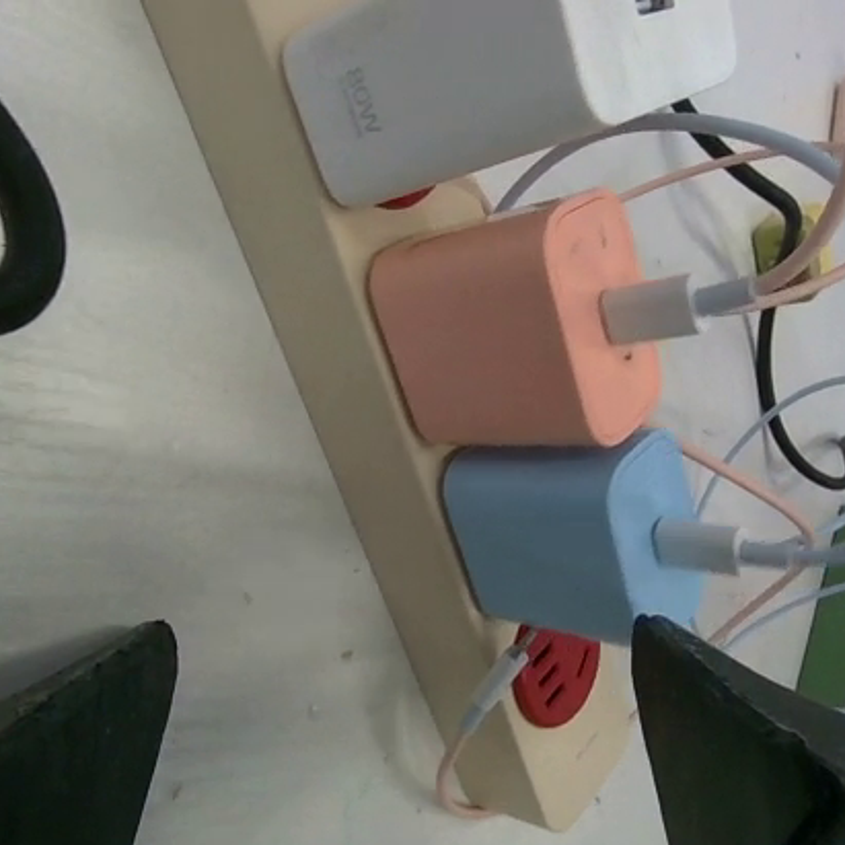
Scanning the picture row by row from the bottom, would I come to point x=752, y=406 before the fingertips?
No.
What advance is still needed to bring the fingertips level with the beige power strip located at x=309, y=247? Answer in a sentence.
The axial distance from the jaws to the beige power strip located at x=309, y=247 is 2 in.
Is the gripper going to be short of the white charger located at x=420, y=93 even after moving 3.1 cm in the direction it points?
Yes
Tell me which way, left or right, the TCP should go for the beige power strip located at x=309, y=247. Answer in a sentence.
With the gripper as reference, the beige power strip located at x=309, y=247 sits to the left.
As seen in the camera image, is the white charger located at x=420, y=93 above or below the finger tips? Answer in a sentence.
The white charger located at x=420, y=93 appears above the finger tips in the camera image.
